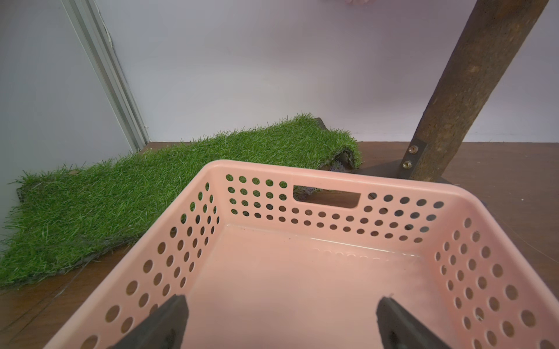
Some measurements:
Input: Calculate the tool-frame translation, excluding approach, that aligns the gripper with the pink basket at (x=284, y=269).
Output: 0.6 centimetres to the right; 9.6 centimetres down
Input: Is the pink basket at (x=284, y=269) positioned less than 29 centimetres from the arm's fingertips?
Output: yep
